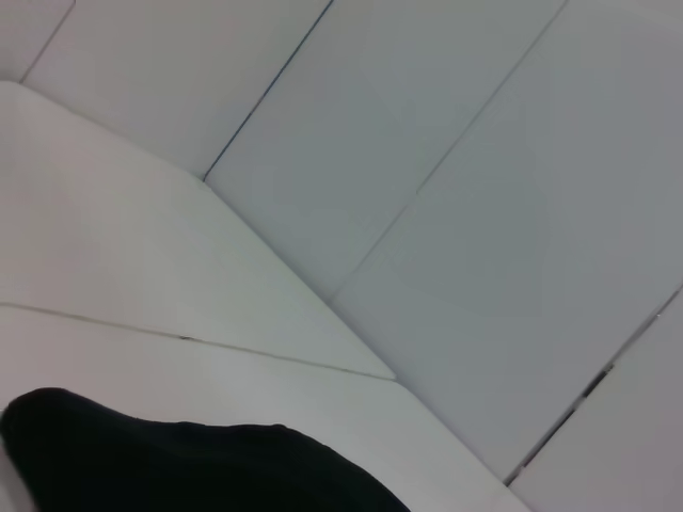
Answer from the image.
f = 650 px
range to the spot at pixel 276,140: 117.1 centimeters
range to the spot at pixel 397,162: 105.4 centimeters
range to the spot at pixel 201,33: 105.1 centimeters
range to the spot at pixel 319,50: 116.2 centimeters
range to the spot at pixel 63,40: 92.6 centimeters
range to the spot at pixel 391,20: 110.9 centimeters
